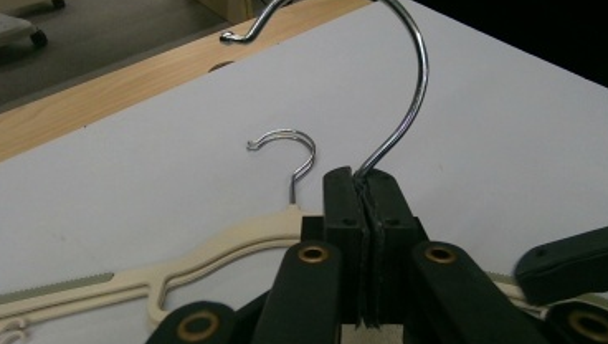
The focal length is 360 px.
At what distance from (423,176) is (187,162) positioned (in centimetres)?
17.7

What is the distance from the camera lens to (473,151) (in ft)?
0.917

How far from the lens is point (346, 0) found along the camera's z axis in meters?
0.490

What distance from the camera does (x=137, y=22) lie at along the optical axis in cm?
165.4

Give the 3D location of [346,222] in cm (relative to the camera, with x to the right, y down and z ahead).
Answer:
(1.0, 1.2, 8.4)

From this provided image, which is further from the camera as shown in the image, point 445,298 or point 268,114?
point 268,114

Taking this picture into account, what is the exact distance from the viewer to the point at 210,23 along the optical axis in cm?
163.8

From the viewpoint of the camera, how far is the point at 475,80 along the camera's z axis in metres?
0.341

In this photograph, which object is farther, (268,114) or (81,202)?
(268,114)

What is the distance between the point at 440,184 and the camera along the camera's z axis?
258mm

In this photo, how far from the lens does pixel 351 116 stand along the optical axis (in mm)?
308

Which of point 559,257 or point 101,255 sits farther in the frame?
point 101,255

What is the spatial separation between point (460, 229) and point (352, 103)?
0.472 ft

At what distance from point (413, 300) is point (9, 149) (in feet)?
1.204

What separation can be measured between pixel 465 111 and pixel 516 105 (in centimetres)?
5.1

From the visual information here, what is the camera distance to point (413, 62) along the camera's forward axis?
361 mm

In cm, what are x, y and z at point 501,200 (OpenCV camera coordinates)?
(14.1, 2.1, 24.8)

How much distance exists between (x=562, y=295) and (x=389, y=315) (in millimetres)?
66

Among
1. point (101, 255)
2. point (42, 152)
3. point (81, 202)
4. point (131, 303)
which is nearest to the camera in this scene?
point (131, 303)

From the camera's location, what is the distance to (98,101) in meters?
0.354

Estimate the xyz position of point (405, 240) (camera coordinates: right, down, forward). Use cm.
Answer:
(2.3, 1.5, 7.9)

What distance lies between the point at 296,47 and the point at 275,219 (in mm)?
217

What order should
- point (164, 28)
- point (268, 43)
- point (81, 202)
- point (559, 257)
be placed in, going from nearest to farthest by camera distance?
point (559, 257) → point (81, 202) → point (268, 43) → point (164, 28)
